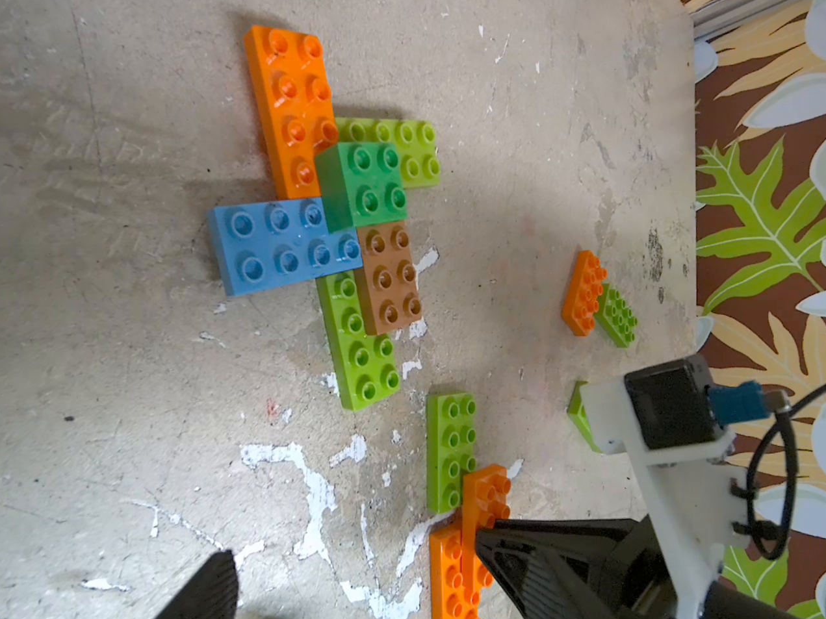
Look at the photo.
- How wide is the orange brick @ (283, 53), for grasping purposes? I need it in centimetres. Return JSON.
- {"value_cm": 3.1}
